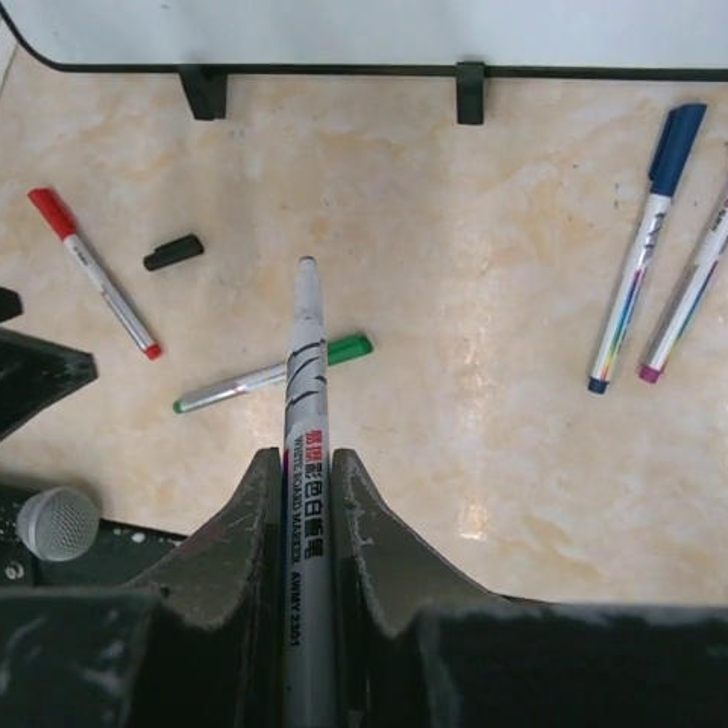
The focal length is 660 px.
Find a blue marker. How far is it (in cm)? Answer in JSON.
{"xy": [681, 128], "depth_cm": 29.8}
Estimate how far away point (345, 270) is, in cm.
38.0
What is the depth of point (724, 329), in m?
0.316
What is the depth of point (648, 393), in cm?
33.3
